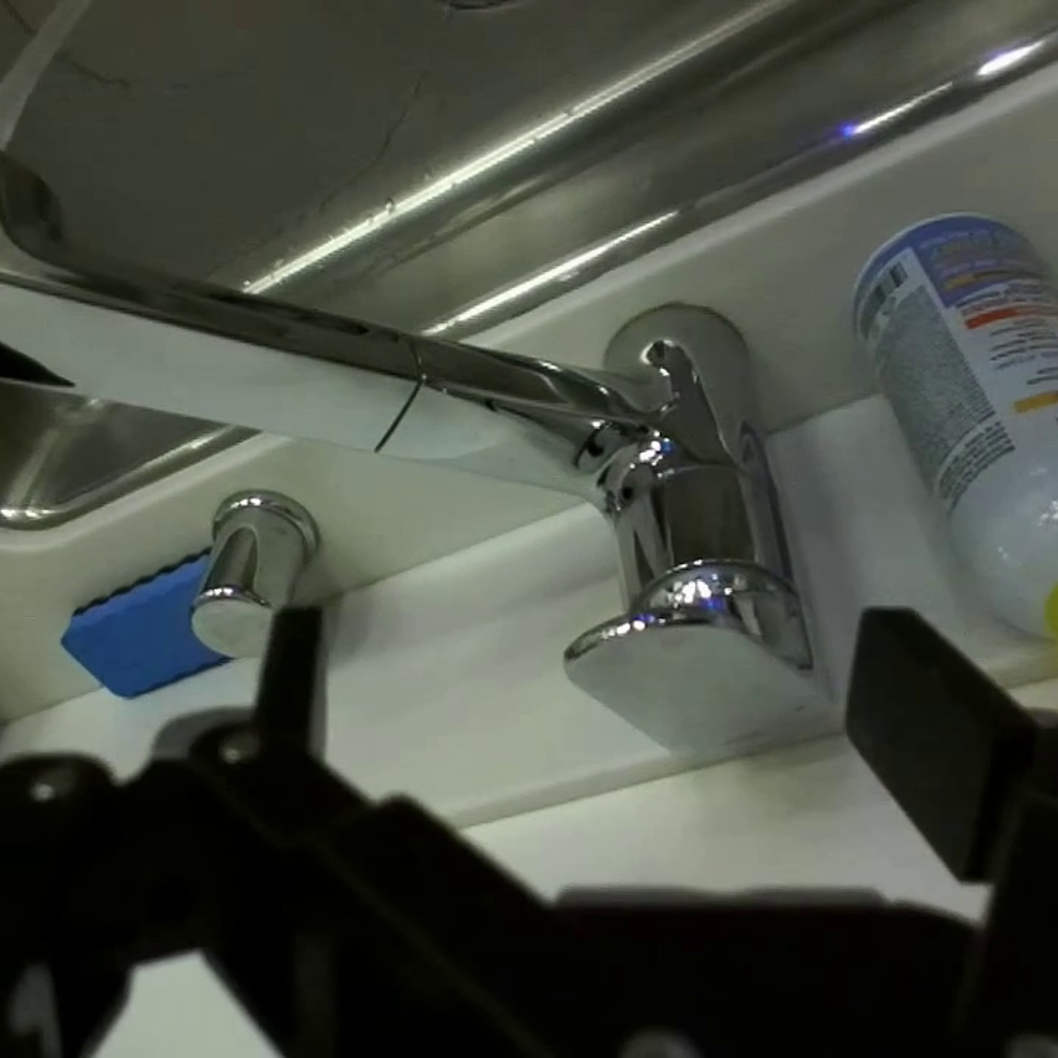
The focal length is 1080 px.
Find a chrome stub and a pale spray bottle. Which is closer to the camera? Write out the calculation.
Chrome stub: at (254, 573), depth: about 48.2 cm
Pale spray bottle: at (1039, 398), depth: about 30.6 cm
Compare the depths: 30.6 < 48.2
Closer: pale spray bottle
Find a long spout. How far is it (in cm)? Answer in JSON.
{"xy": [257, 344], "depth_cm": 29.2}
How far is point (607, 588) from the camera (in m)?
0.447
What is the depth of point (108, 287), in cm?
27.4
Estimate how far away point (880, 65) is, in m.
0.406
